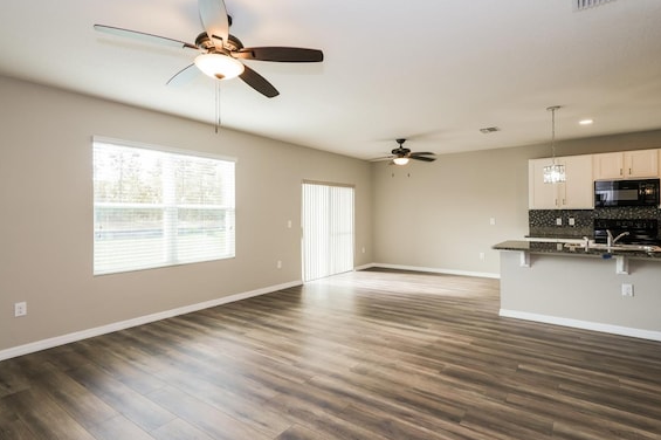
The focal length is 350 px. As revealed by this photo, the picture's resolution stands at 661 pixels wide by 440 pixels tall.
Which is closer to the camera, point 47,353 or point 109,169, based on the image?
point 47,353

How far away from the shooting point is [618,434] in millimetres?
2147

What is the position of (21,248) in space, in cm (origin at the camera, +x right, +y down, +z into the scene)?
(-298, 27, 340)

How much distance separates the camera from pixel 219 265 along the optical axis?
5.24m

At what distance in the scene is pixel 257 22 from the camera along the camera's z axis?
2390 mm

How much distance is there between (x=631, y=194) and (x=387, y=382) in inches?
206

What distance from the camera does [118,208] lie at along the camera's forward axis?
161 inches

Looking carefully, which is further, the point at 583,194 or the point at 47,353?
the point at 583,194

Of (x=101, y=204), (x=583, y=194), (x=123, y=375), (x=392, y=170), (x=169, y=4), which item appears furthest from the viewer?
(x=392, y=170)

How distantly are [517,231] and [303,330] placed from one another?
197 inches

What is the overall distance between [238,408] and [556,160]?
624 cm

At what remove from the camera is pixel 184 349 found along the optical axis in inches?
138

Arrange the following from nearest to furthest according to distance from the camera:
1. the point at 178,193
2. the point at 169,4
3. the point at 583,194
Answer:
the point at 169,4 < the point at 178,193 < the point at 583,194

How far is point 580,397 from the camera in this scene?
2.57 metres

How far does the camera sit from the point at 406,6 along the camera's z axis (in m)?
2.20

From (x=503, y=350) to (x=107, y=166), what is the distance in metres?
4.65

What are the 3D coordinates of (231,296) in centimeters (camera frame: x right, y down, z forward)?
(-152, 116, 540)

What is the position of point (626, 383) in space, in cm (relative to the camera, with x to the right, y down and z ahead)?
(229, 126, 278)

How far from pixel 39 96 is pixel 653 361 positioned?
249 inches

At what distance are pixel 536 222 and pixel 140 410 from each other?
6784 mm

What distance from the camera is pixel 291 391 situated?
2.68 metres

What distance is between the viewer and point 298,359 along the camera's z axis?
10.6ft
